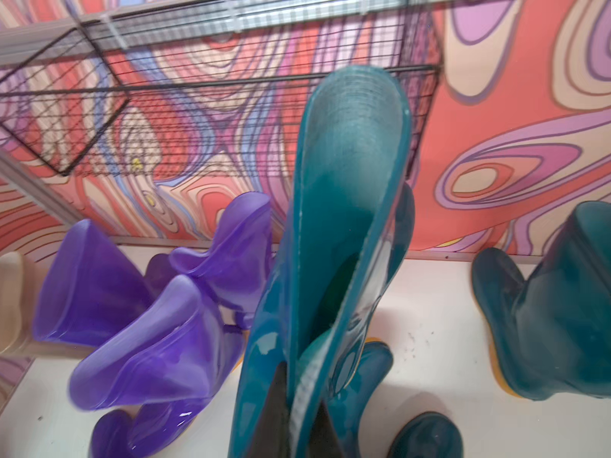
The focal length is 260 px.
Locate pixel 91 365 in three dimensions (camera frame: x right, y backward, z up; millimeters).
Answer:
(-225, -261, -133)

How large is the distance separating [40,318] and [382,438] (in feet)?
1.65

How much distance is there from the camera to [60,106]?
441mm

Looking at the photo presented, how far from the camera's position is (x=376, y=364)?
0.40 metres

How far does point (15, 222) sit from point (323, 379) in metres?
0.84

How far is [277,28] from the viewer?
31.2 centimetres

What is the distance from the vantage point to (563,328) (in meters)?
0.30

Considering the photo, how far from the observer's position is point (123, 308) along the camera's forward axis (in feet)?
1.26

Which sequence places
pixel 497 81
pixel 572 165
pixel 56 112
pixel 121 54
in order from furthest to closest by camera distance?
pixel 56 112 → pixel 572 165 → pixel 121 54 → pixel 497 81

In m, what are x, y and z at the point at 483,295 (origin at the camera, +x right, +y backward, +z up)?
(0.324, -0.480, -0.114)

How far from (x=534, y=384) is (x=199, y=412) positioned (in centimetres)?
51.0

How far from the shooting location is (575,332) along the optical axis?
28.4 cm

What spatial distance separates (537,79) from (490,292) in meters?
0.31

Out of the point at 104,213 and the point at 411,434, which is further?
the point at 104,213

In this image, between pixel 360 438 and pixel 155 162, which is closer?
pixel 360 438

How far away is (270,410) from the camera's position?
2.76 inches

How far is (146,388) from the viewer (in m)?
0.29
